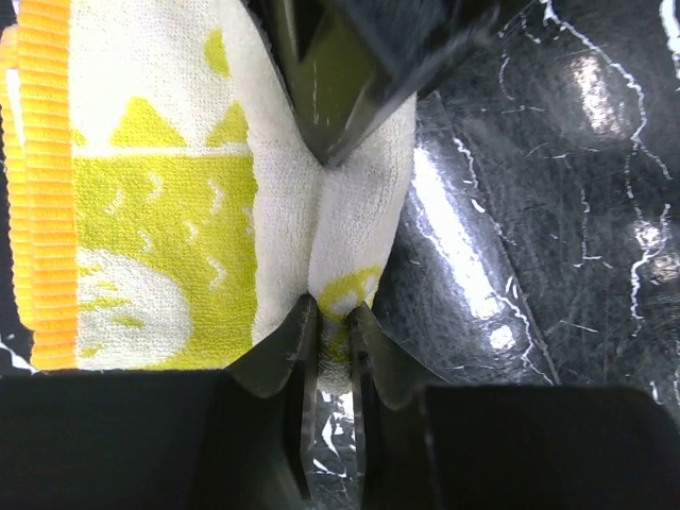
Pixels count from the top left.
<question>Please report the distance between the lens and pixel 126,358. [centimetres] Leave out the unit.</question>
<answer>14.6</answer>
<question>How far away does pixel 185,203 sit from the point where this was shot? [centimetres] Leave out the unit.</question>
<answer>14.1</answer>
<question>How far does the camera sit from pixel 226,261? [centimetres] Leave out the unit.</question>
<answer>14.4</answer>
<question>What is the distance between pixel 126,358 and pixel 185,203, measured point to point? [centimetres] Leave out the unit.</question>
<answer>5.9</answer>
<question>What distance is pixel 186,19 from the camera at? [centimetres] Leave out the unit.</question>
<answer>13.2</answer>
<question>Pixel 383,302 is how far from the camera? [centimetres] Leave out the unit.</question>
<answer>16.0</answer>
